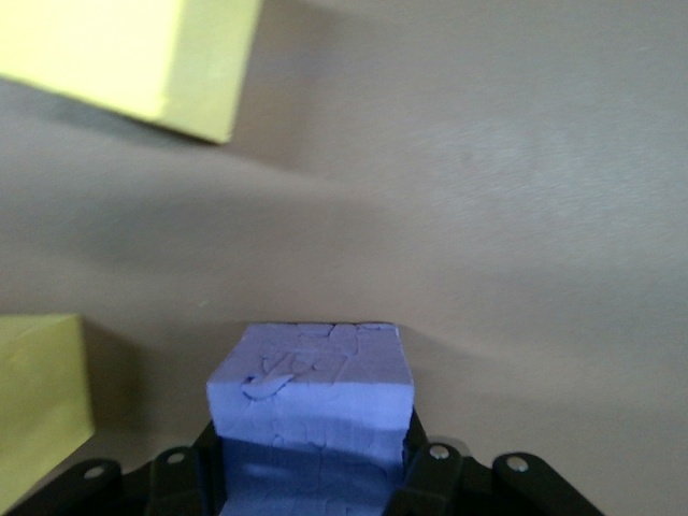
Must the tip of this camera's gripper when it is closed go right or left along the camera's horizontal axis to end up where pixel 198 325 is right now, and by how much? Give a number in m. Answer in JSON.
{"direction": "left", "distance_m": 0.054}

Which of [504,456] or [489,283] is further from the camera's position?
[489,283]

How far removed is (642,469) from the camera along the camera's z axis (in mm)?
182

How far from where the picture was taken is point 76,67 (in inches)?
4.39

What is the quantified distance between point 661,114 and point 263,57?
157 mm

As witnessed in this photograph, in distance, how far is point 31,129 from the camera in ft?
0.563

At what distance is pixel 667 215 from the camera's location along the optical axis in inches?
6.54

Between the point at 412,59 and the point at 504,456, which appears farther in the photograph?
the point at 412,59

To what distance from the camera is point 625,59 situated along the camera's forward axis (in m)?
0.158

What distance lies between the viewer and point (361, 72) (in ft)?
0.535

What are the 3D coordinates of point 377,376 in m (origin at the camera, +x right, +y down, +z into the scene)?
(0.010, 0.036, 0.126)

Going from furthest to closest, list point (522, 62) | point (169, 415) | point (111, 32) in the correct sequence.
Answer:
point (169, 415) → point (522, 62) → point (111, 32)

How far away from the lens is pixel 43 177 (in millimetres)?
174

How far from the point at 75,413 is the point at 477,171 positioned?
7.89 inches

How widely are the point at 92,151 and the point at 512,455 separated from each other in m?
0.189

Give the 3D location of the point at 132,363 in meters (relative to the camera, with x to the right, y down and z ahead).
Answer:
(-0.096, 0.047, 0.185)

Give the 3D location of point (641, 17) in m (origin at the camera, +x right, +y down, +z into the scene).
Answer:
(0.111, -0.091, 0.156)

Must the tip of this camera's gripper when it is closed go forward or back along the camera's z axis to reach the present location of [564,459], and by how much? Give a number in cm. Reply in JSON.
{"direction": "forward", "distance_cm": 1.9}

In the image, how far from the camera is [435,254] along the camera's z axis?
0.565 feet

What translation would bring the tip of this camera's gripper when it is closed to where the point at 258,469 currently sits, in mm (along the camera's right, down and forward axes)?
(-16, 5, -36)

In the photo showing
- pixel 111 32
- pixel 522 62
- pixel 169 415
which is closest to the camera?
pixel 111 32

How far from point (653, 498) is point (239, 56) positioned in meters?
0.257

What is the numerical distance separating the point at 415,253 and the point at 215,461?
4.12 inches

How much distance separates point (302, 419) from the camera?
12.3 cm

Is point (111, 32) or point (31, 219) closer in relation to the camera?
point (111, 32)

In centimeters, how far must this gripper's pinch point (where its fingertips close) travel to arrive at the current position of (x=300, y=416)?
4.3

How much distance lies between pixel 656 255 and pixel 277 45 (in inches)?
6.88
